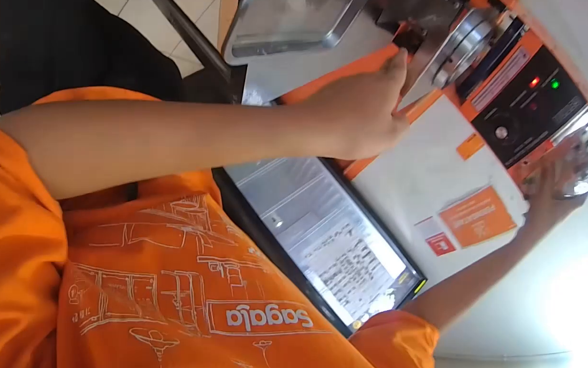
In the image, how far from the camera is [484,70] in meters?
0.411

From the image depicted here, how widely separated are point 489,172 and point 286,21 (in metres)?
0.856

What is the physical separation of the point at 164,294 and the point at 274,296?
91 millimetres

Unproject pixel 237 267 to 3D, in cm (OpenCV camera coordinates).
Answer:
(-4.7, 7.3, 24.3)

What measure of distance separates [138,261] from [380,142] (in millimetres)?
217

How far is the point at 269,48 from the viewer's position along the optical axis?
315mm

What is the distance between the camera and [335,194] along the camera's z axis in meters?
1.495

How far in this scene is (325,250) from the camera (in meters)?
1.304

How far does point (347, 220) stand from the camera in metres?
1.429

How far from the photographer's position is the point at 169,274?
0.213 meters

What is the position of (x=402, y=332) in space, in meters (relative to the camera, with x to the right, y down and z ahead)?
(0.144, 0.198, 0.332)

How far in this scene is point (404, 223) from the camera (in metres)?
1.297

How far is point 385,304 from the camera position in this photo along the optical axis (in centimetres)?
124.4

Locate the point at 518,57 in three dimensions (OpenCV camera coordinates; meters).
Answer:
(0.346, -0.171, 0.316)

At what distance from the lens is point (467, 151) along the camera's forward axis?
2.815ft
